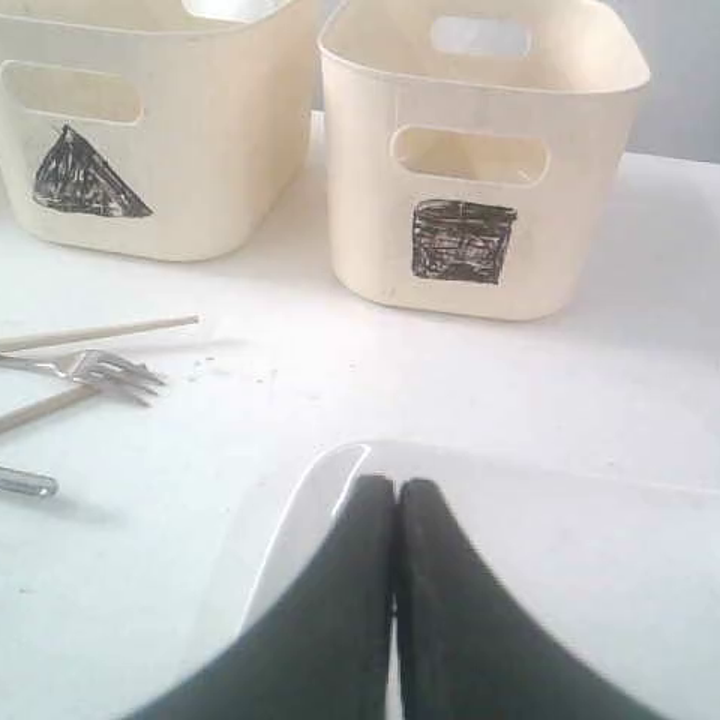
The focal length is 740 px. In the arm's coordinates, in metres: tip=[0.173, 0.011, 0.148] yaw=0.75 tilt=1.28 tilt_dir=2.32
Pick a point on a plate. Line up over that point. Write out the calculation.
Plate: at (623, 570)
Spot straight below the gripper: below the image
Gap right in the image ≈ 0.104 m
Gap up in the image ≈ 0.111 m
Image right, in the arm's axes = (cos(yaw), sin(yaw)) = (cos(0.75), sin(0.75)) = (0.732, 0.682)
Image up, in the arm's axes = (-sin(yaw), cos(yaw)) = (-0.682, 0.732)
Move = gap right × image right + gap up × image up = 0.104 × (0.732, 0.682) + 0.111 × (-0.682, 0.732) = (0.000, 0.152) m
New position = tip + move = (0.173, 0.011) + (0.000, 0.152) = (0.173, 0.163) m
Distance to move = √(0.000² + 0.152²) = 0.152 m
Lined up to begin with (within 0.02 m)? 0.152 ≥ 0.02, so no
